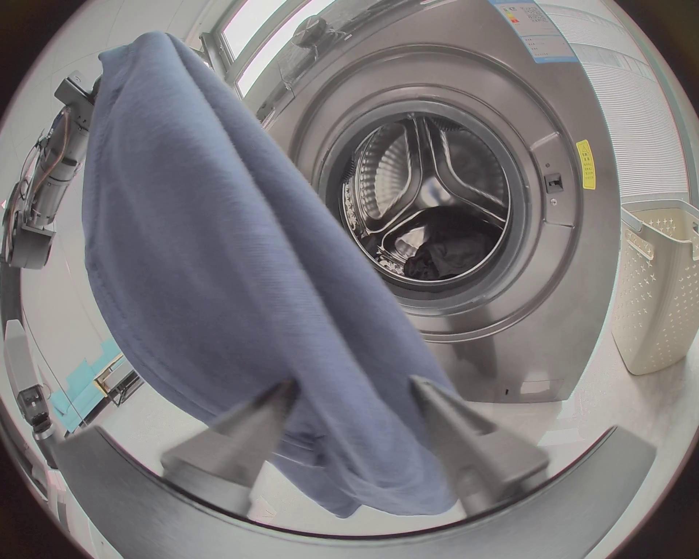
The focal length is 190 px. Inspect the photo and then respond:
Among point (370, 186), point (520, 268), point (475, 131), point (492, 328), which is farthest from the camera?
point (370, 186)

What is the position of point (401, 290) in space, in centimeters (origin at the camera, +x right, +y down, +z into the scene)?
(9.8, 2.2, 35.6)

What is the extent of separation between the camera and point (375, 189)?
0.544m

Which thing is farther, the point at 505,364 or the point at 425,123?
the point at 425,123

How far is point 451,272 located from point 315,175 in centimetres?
29.8

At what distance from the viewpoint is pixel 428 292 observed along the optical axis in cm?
33.4

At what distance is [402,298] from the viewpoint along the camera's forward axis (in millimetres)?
339

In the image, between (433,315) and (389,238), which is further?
(389,238)

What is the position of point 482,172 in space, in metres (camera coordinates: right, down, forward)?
(0.321, -0.259, 0.366)

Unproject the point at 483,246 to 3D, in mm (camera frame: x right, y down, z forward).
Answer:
(251, -60, 309)

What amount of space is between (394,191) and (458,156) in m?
0.202

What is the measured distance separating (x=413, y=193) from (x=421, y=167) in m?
0.073

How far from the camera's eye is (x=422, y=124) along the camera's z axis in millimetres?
373

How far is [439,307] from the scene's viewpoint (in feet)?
0.975

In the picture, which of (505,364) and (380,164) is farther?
(380,164)

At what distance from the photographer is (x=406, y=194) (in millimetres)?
488

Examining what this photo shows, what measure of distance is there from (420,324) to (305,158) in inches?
14.02

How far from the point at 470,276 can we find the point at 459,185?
0.260m

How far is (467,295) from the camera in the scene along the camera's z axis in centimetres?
26.2

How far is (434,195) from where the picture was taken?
448 millimetres

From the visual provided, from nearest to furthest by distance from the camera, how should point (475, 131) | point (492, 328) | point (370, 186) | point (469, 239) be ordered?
point (475, 131) < point (492, 328) < point (469, 239) < point (370, 186)

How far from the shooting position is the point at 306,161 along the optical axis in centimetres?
28.5

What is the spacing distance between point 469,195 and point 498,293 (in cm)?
30.1
